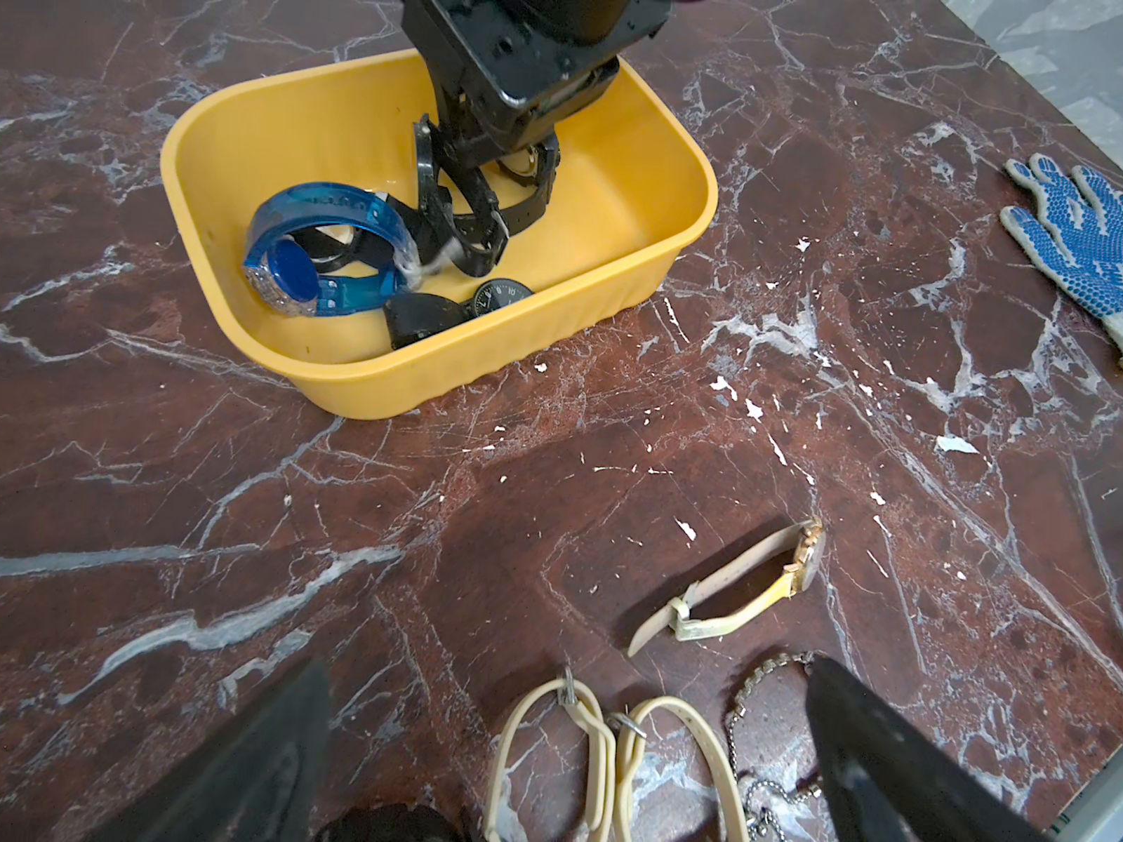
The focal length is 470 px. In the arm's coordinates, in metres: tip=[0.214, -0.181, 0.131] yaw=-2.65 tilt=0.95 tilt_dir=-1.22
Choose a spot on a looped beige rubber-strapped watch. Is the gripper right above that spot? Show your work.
Looped beige rubber-strapped watch: pixel (606, 751)
Spot straight below the gripper: (519, 679)
Error right in the picture ≈ 0.034 m
Error up in the picture ≈ -0.024 m
Picture right, in the arm's axes = (cos(yaw), sin(yaw)) = (cos(-2.65), sin(-2.65)) = (-0.882, -0.472)
Picture up, in the arm's axes = (-sin(yaw), cos(yaw)) = (0.472, -0.882)
Move = error right * picture right + error up * picture up = 0.034 * (-0.882, -0.472) + (-0.024) * (0.472, -0.882) = (-0.041, 0.005) m
New position = tip + move = (0.214, -0.181) + (-0.041, 0.005) = (0.173, -0.176) m
Length of the move = sqrt((-0.041)^2 + 0.005^2) = 0.041 m
Lined up (within 0.02 m)? 0.041 >= 0.02, so no
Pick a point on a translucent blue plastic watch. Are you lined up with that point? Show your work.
Translucent blue plastic watch: pixel (293, 271)
Spot straight below the gripper: (519, 679)
Error right in the picture ≈ -0.123 m
Error up in the picture ≈ 0.173 m
Picture right, in the arm's axes = (cos(yaw), sin(yaw)) = (cos(-2.65), sin(-2.65)) = (-0.882, -0.472)
Picture up, in the arm's axes = (-sin(yaw), cos(yaw)) = (0.472, -0.882)
Move = error right * picture right + error up * picture up = -0.123 * (-0.882, -0.472) + 0.173 * (0.472, -0.882) = (0.190, -0.095) m
New position = tip + move = (0.214, -0.181) + (0.190, -0.095) = (0.404, -0.276) m
Length of the move = sqrt(0.190^2 + (-0.095)^2) = 0.212 m
Lined up (within 0.02 m)? 0.212 >= 0.02, so no
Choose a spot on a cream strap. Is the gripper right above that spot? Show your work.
Cream strap: pixel (740, 583)
Spot straight below the gripper: (519, 679)
Error right in the picture ≈ 0.108 m
Error up in the picture ≈ 0.039 m
Picture right, in the arm's axes = (cos(yaw), sin(yaw)) = (cos(-2.65), sin(-2.65)) = (-0.882, -0.472)
Picture up, in the arm's axes = (-sin(yaw), cos(yaw)) = (0.472, -0.882)
Move = error right * picture right + error up * picture up = 0.108 * (-0.882, -0.472) + 0.039 * (0.472, -0.882) = (-0.077, -0.085) m
New position = tip + move = (0.214, -0.181) + (-0.077, -0.085) = (0.137, -0.266) m
Length of the move = sqrt((-0.077)^2 + (-0.085)^2) = 0.115 m
Lined up (within 0.02 m)? 0.115 >= 0.02, so no
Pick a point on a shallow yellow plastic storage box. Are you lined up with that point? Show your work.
Shallow yellow plastic storage box: pixel (484, 364)
Spot straight below the gripper: (519, 679)
Error right in the picture ≈ -0.025 m
Error up in the picture ≈ 0.131 m
Picture right, in the arm's axes = (cos(yaw), sin(yaw)) = (cos(-2.65), sin(-2.65)) = (-0.882, -0.472)
Picture up, in the arm's axes = (-sin(yaw), cos(yaw)) = (0.472, -0.882)
Move = error right * picture right + error up * picture up = -0.025 * (-0.882, -0.472) + 0.131 * (0.472, -0.882) = (0.084, -0.104) m
New position = tip + move = (0.214, -0.181) + (0.084, -0.104) = (0.298, -0.285) m
Length of the move = sqrt(0.084^2 + (-0.104)^2) = 0.134 m
Lined up (within 0.02 m)? 0.134 >= 0.02, so no
